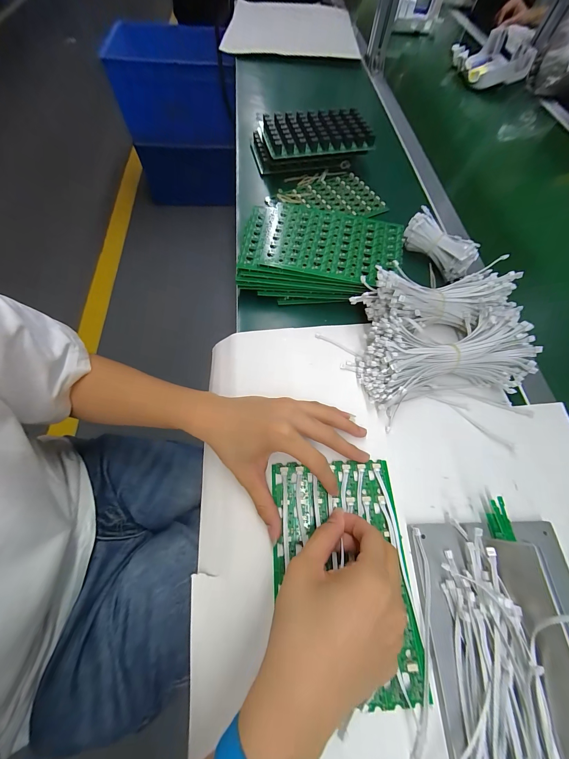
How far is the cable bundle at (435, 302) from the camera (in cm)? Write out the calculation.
Endpoints: (350, 301), (515, 287)
Physical size ≈ 20.7 cm
Apparent size = √((515 - 350)² + (301 - 287)²) = 166 px
Focal length ≈ 270 px
Distance = focal length · physical size / apparent size = 270 · 20.7 / 166 = 33.7 cm
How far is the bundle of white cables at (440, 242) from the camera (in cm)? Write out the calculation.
Endpoints: (407, 224), (470, 268)
Physical size ≈ 11.3 cm
Apparent size = √((470 - 407)² + (268 - 224)²) = 77 px
Distance = focal length · physical size / apparent size = 270 · 11.3 / 77 = 39.6 cm
